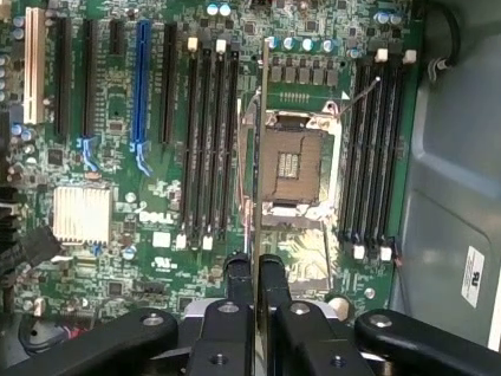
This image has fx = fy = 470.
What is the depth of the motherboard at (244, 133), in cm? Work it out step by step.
True size ≈ 30.6 cm
Endpoints: (10, 138), (410, 131)
Apparent size = √((410 − 10)² + (138 − 131)²) = 400 px
Distance from the camera = focal length × true size / apparent size = 470 × 30.6 / 400 = 36.0 cm
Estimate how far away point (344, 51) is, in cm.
34.7
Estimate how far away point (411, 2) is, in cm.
34.0
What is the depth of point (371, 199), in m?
0.355
